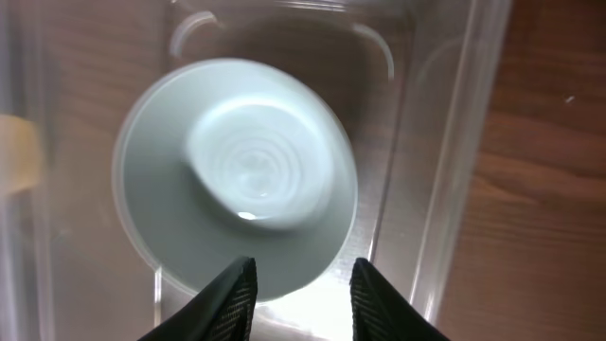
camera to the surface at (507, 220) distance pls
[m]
0.189 m.
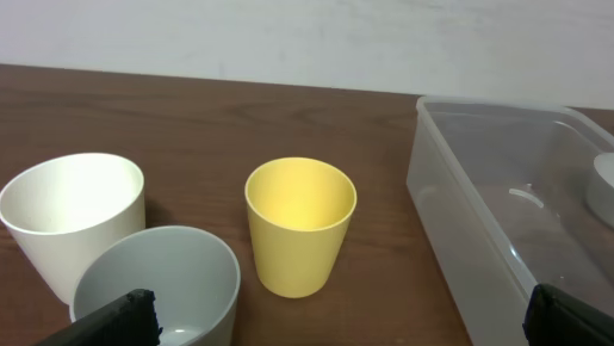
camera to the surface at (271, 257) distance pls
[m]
0.263 m.
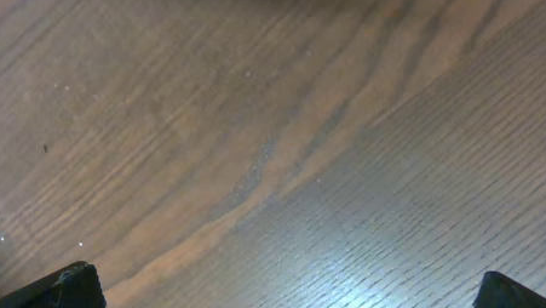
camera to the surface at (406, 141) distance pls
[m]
0.237 m.
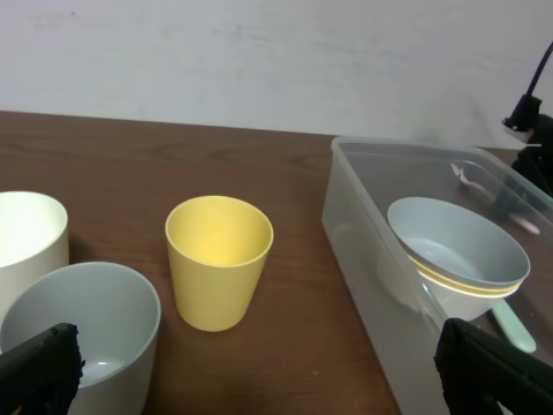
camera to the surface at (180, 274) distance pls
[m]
0.251 m.
